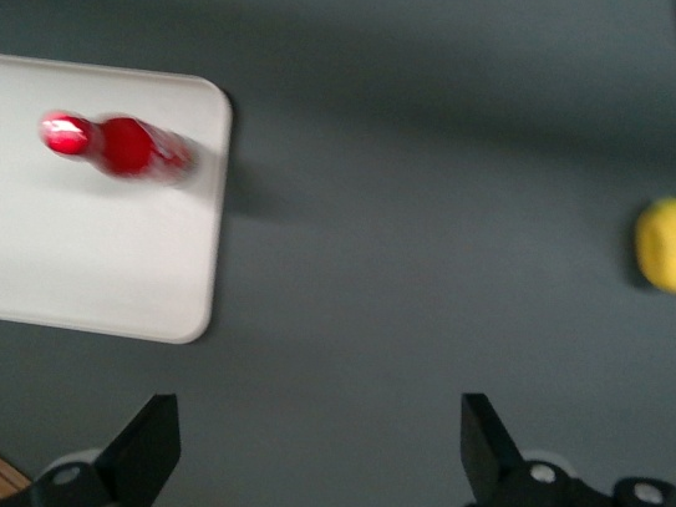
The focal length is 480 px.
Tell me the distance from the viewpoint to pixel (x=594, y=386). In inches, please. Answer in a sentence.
The camera sees pixel (x=594, y=386) at a depth of 19.3 in.
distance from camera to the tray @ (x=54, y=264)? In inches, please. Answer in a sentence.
The tray @ (x=54, y=264) is at a depth of 19.4 in.
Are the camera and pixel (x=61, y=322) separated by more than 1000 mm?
No.
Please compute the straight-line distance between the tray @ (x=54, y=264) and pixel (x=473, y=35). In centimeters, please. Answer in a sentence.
The tray @ (x=54, y=264) and pixel (x=473, y=35) sit about 48.5 cm from each other.
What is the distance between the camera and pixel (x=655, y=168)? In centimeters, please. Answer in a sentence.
The depth of pixel (x=655, y=168) is 47.3 cm.
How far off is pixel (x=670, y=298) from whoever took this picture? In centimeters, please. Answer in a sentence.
From the lens, pixel (x=670, y=298) is about 48.2 cm away.
